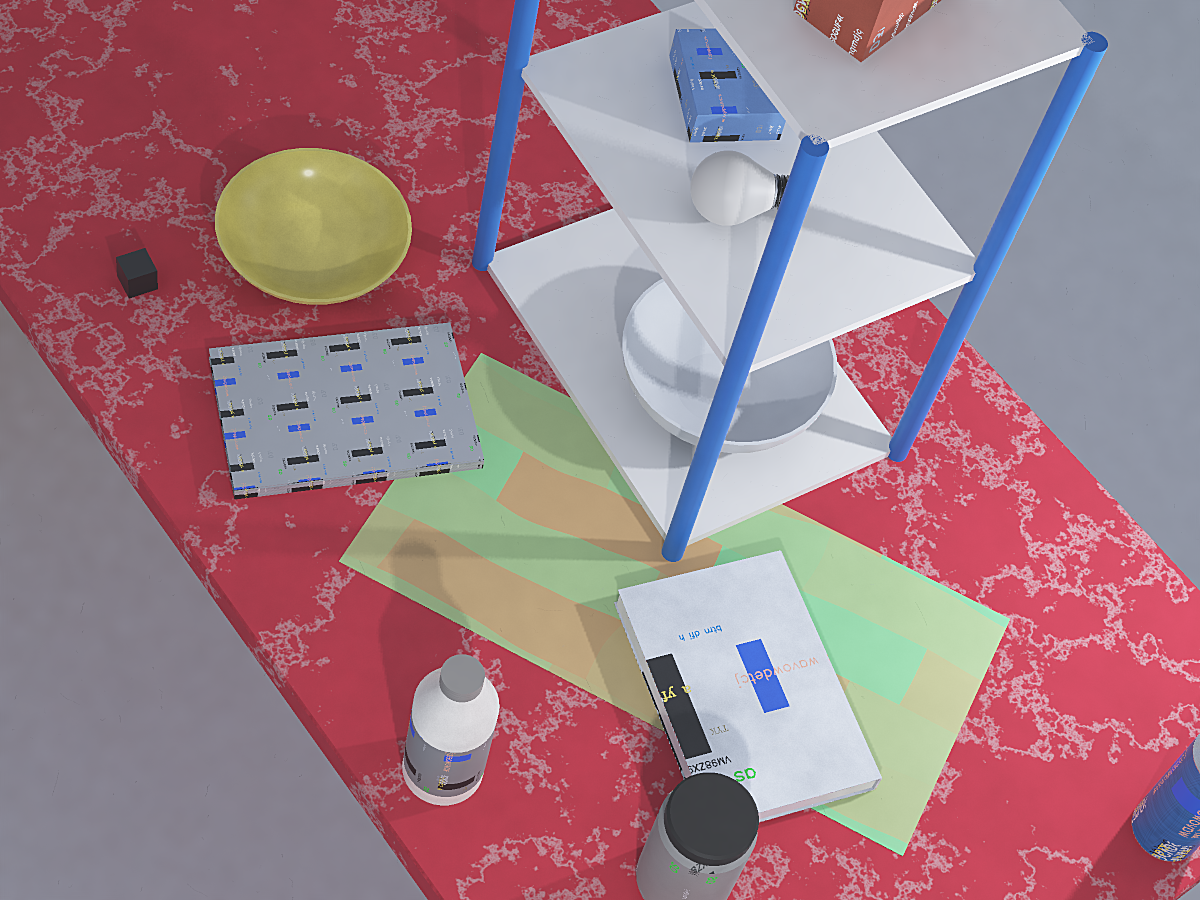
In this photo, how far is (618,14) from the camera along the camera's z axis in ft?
6.781

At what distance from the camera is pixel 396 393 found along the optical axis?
5.856 feet

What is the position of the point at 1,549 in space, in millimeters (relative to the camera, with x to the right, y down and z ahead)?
(-729, 121, 2704)

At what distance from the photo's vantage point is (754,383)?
6.048 ft

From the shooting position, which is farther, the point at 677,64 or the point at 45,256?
the point at 45,256

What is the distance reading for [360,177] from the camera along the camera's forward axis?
74.00 inches

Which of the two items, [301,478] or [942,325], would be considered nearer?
[301,478]

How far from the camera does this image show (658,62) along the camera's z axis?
1697 mm

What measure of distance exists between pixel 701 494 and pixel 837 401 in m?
0.230

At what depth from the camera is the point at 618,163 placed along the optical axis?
5.370 ft

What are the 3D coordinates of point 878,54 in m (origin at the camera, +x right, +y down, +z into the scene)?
(0.175, -0.249, 1.398)

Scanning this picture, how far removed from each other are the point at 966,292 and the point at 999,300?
1.534 metres

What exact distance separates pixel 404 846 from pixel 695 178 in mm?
522

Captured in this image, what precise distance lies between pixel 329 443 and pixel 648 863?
0.430 meters

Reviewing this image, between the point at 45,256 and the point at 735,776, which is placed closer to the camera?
the point at 735,776

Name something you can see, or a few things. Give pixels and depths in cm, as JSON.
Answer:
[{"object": "block", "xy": [137, 273], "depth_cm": 179.6}, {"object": "jar", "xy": [699, 840], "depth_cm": 149.9}]

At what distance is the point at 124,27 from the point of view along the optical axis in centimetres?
196.8

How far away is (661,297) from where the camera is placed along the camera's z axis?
183.3cm
